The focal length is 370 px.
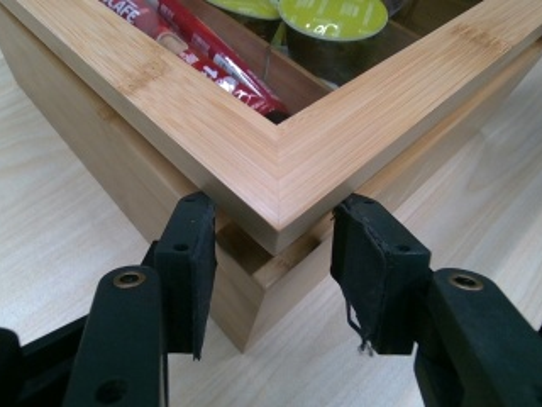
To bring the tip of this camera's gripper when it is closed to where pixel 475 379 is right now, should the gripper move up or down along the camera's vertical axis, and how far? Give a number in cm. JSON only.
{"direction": "down", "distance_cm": 1.9}

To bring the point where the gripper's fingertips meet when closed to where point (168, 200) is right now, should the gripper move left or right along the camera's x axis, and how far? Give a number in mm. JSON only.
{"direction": "left", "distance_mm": 34}

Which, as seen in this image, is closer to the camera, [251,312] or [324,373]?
[251,312]

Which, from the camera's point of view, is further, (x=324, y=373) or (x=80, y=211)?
(x=80, y=211)

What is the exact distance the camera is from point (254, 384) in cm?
15.3

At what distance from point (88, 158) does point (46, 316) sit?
0.079 m

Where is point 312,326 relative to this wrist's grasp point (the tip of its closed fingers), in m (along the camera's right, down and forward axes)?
(0.017, 0.050, 0.058)

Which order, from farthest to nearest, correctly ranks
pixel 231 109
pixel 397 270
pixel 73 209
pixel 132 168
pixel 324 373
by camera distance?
pixel 73 209
pixel 324 373
pixel 132 168
pixel 231 109
pixel 397 270

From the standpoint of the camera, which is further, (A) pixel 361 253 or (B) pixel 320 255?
(B) pixel 320 255

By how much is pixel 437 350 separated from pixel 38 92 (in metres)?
0.225

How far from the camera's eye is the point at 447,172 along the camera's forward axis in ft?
0.788

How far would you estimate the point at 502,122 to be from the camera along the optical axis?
0.914 feet

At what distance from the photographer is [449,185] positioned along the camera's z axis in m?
0.234

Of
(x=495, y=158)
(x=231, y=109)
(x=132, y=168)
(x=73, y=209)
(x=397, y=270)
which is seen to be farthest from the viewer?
(x=495, y=158)

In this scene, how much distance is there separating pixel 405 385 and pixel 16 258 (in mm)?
188

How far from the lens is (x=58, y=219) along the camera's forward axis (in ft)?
0.596

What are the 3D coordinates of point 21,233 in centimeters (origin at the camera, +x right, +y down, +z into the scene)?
(-12.5, 1.5, 17.4)

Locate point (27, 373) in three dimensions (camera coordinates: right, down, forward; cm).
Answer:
(-4.0, 2.8, 5.8)

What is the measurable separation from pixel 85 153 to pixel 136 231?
0.159 ft

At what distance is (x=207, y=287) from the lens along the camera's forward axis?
0.272 ft

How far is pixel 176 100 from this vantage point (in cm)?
9.5

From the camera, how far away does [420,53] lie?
0.126 meters

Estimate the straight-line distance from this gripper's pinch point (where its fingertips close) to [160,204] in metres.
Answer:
0.042

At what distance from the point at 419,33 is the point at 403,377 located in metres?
0.211

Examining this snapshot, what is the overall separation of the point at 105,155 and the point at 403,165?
0.121 meters

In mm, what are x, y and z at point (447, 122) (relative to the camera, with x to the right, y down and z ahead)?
(67, -31, 144)

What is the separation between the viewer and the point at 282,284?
95 millimetres
